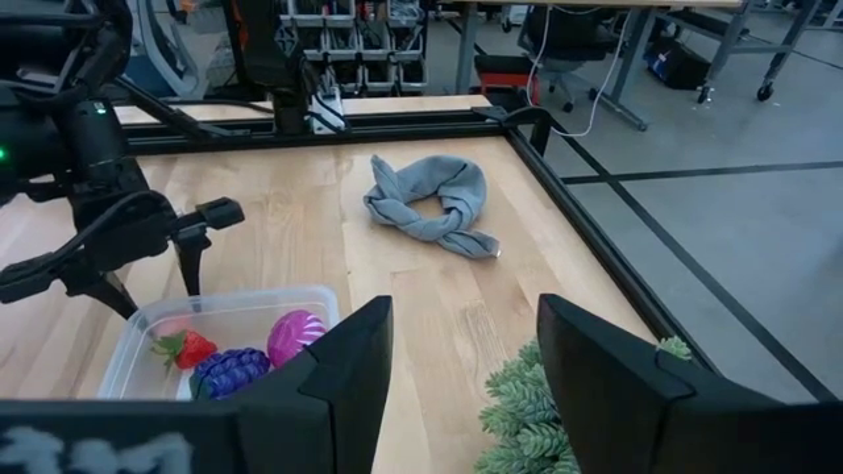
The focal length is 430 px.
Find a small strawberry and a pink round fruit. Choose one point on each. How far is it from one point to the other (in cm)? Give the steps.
Small strawberry: at (186, 348), depth ≈ 36.2 cm
Pink round fruit: at (299, 327), depth ≈ 36.0 cm
Difference in the image plane ≈ 10.0 cm
Depth difference = 36.2 - 36.0 = 0.2 cm
Distance = √(difference in the image plane² + depth difference²) = √(10.0² + 0.2²) = 10.0 cm
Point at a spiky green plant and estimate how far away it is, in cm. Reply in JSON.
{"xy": [531, 452], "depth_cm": 23.5}
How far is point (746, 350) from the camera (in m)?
1.482
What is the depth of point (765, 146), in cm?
273.7
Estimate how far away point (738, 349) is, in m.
1.479
